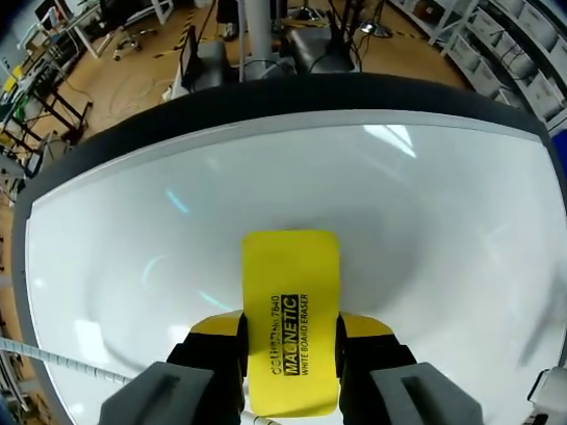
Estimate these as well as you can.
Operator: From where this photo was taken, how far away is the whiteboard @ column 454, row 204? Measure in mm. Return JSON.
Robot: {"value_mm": 139}
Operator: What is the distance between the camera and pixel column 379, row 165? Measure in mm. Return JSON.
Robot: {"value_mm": 147}
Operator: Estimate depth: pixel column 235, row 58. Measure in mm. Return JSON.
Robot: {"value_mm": 1045}
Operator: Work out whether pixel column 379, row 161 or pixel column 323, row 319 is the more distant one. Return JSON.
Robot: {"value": "pixel column 379, row 161"}
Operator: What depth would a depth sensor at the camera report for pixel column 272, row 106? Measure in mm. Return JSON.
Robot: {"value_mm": 164}
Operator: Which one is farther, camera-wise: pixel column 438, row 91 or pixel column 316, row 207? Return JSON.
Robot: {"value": "pixel column 438, row 91"}
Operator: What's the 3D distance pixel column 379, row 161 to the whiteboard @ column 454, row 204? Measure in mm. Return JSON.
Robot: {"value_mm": 75}
